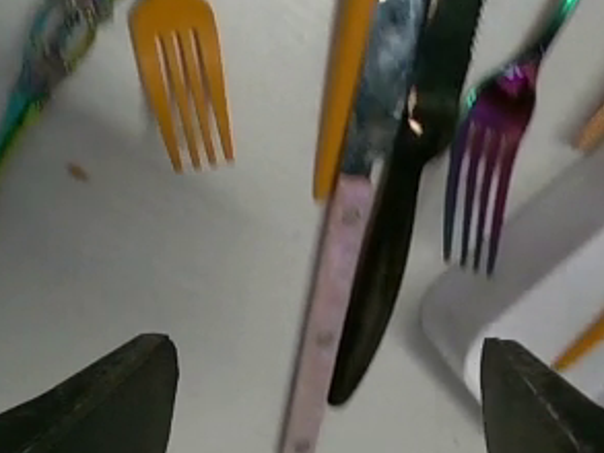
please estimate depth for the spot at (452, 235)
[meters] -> 0.260 meters
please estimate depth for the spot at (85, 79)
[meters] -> 0.229 meters
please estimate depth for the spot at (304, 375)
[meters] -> 0.285 meters
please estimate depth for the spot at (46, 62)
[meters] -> 0.222 meters
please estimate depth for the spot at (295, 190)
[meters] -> 0.260 meters
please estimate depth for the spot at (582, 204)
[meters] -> 0.275 meters
